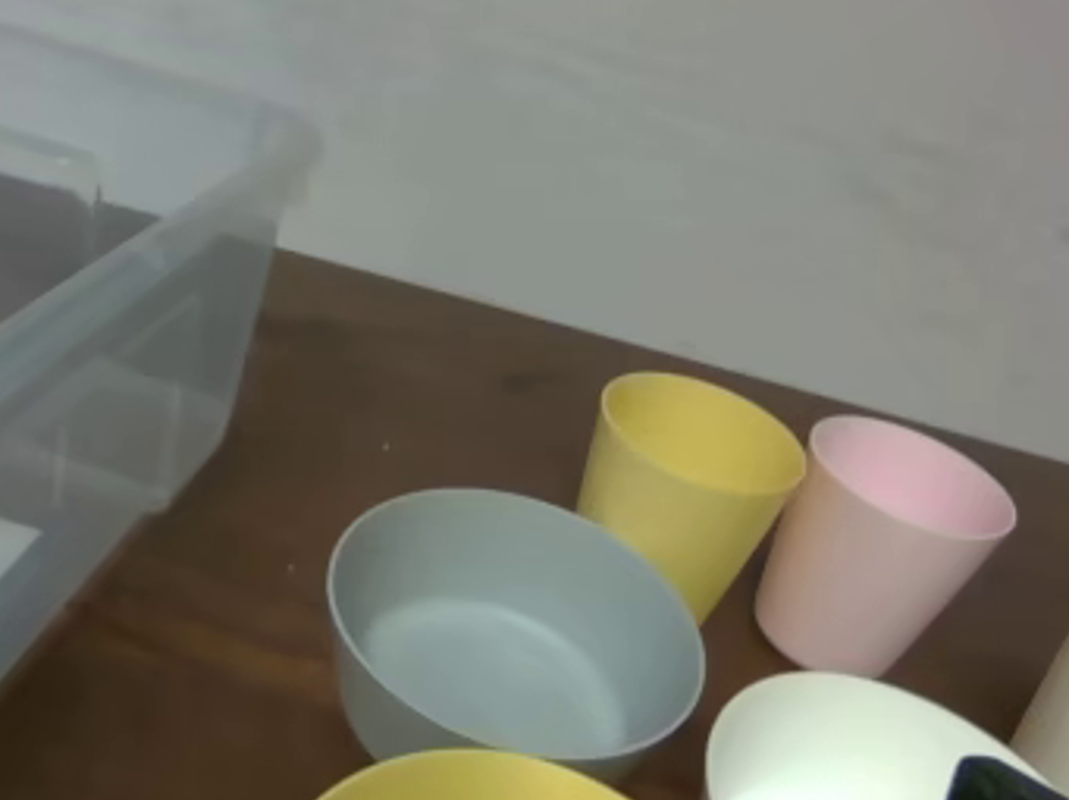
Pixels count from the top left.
<question>Which way does the yellow cup @ column 684, row 415 slide in the picture if it's pulled away from the pink cup @ column 895, row 525, right or left?</question>
<answer>left</answer>
<question>Put a dot at the midpoint of the yellow cup @ column 684, row 415 and the pink cup @ column 895, row 525: is the pink cup @ column 895, row 525 to the dot's right or left?</question>
<answer>right</answer>
